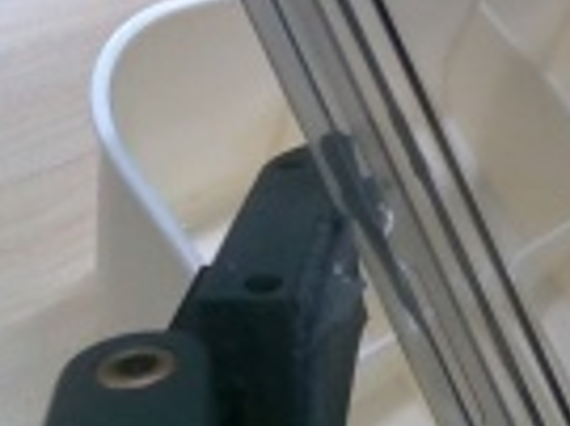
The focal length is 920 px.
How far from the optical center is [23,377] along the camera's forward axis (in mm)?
208

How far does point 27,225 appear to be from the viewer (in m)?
0.23

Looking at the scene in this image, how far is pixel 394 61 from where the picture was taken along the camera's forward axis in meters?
0.09

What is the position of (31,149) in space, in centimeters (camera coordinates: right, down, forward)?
(-6.1, -1.6, 23.7)

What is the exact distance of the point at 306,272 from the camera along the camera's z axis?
79 millimetres

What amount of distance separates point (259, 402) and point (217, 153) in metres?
0.14

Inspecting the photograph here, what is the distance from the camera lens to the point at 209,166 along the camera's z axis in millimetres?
217

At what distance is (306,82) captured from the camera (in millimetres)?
91

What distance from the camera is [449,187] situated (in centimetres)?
8.9

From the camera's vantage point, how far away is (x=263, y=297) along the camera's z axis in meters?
0.08

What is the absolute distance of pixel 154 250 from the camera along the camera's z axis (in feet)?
0.44

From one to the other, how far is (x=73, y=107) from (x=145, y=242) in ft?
0.38

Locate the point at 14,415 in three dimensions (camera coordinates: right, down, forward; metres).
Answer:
(-0.054, 0.041, 0.204)

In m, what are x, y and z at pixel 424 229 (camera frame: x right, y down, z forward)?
(0.014, 0.002, 0.090)

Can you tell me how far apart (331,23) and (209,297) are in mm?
30

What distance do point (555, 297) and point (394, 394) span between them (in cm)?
5.6
